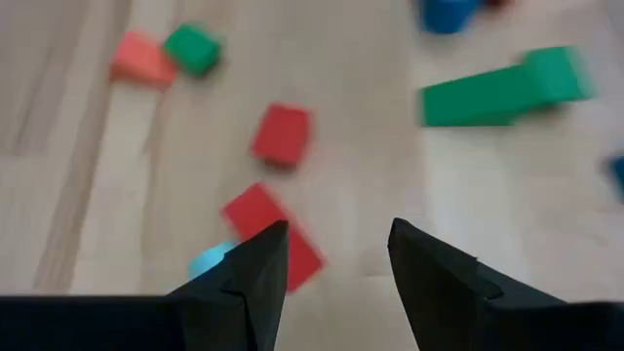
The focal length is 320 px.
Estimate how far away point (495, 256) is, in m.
0.181
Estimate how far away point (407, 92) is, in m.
0.224
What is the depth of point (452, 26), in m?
0.233
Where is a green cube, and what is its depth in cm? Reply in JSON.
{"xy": [191, 47], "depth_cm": 23.4}
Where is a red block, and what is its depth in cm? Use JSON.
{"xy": [280, 142], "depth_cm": 20.0}
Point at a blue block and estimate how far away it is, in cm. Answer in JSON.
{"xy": [211, 254], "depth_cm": 18.3}
